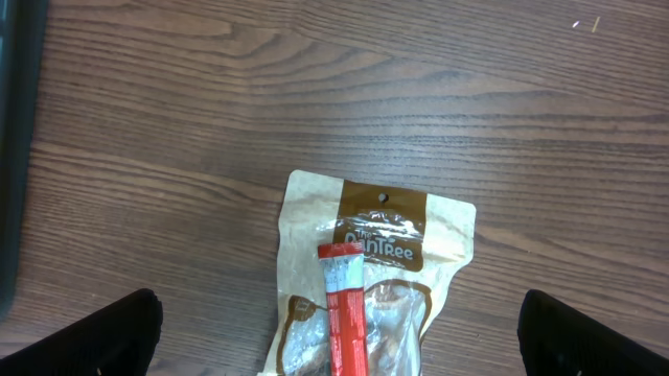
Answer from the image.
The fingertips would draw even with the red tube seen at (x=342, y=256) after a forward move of 0.132 meters.
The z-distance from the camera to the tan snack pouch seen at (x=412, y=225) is 0.267 meters.
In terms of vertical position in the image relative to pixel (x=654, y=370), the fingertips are further up.
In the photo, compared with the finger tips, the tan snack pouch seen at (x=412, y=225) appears higher.
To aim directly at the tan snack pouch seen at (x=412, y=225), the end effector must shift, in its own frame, down.
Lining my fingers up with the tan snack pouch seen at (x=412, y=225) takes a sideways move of 0.060 meters to the right.
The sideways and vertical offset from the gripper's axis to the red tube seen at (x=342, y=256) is 0.005 meters to the right and 0.082 meters down.
